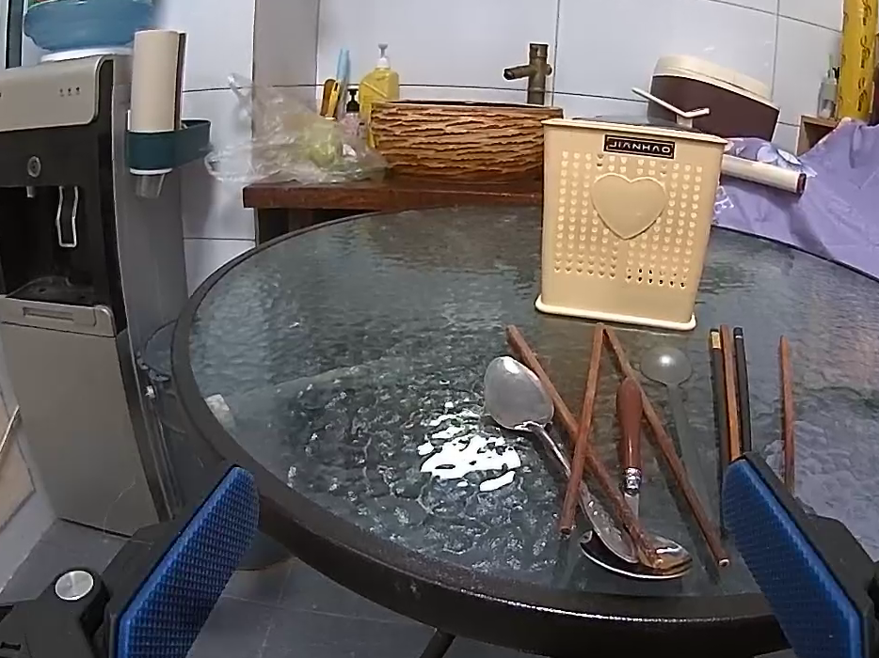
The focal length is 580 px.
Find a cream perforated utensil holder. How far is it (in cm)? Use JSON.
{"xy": [629, 221], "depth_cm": 43.5}
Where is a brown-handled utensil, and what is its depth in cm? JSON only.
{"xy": [629, 416], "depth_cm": 30.7}
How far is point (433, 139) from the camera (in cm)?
99.1
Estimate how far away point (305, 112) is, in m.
1.039
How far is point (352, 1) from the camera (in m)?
1.278
